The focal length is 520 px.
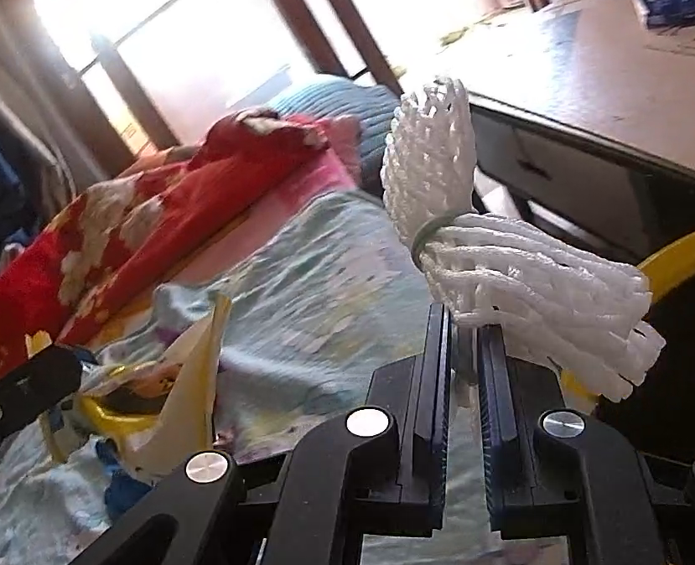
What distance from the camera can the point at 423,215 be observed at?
15.7 centimetres

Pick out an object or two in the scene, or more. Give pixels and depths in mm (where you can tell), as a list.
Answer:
- white foam fruit net (510,275)
- low table (677,99): 537 mm

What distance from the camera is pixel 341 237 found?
473 millimetres

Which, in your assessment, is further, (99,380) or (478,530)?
(478,530)

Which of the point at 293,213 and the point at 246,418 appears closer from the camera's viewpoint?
the point at 246,418

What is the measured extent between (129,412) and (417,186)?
13.2cm

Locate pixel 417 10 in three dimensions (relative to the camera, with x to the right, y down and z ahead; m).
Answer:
(0.323, -1.422, 2.419)

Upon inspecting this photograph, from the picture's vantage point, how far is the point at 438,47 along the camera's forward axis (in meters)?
2.65

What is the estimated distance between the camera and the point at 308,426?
32.8 cm

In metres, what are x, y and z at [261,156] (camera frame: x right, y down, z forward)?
(-0.121, -0.167, 0.683)

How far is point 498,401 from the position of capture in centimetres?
8.8

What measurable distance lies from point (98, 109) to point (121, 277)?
3.970 ft

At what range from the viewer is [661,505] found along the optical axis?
6.2 centimetres

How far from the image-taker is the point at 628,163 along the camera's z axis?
557mm

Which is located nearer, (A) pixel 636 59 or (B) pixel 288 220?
(B) pixel 288 220

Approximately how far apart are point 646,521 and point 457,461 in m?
0.20

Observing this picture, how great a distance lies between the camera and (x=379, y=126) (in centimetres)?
91.3

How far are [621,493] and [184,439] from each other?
13.2 centimetres
